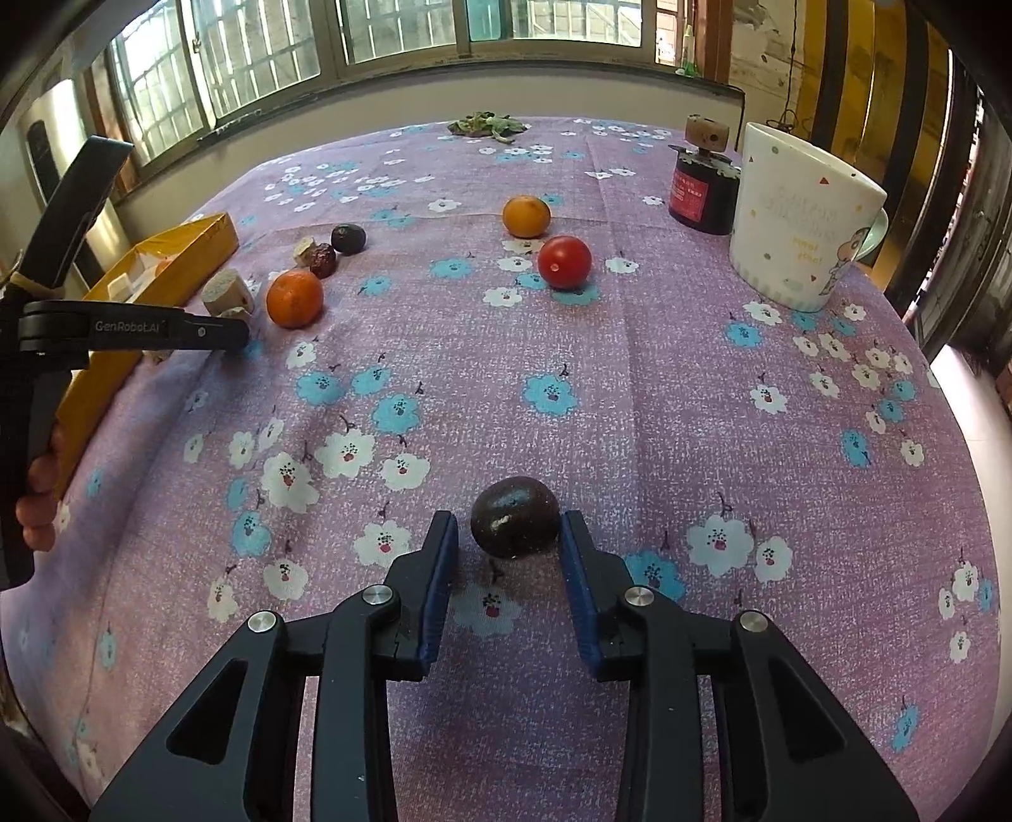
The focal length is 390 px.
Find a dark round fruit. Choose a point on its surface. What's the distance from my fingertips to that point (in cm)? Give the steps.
Where the fingertips would meet: pixel (505, 529), depth ~ 12.9 cm
Dark round fruit: pixel (516, 516), depth ~ 11.1 cm
Forward = object depth - fingertip depth = 11.1 - 12.9 = -1.8 cm
Right of the fingertips ~ 0.3 cm
Down from the fingertips ~ -0.9 cm
Distance = sqrt(forward**2 + right**2 + down**2) = sqrt((-1.8)**2 + 0.3**2 + (-0.9)**2) = 2.0 cm
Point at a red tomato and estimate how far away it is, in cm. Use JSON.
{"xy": [565, 261], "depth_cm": 18.6}
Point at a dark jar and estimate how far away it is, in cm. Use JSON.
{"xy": [704, 190], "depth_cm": 22.2}
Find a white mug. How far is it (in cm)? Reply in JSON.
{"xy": [804, 222], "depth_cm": 14.5}
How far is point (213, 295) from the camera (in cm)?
19.7
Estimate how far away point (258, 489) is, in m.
0.13
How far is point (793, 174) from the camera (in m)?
0.13
